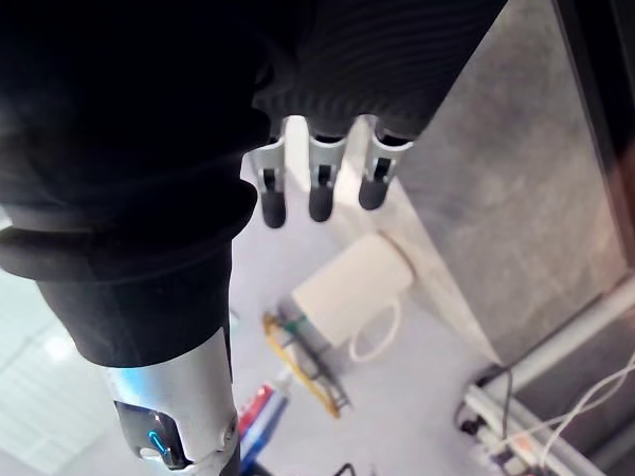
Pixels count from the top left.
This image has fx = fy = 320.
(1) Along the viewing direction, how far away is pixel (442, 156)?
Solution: The depth is 24.3 cm.
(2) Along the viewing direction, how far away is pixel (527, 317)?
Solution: The depth is 30.3 cm.
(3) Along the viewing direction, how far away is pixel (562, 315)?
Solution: The depth is 31.2 cm.
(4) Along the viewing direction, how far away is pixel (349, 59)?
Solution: The depth is 6.5 cm.
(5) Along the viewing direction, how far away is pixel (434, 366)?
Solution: The depth is 91.0 cm.
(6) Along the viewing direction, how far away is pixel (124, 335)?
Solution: The depth is 5.8 cm.
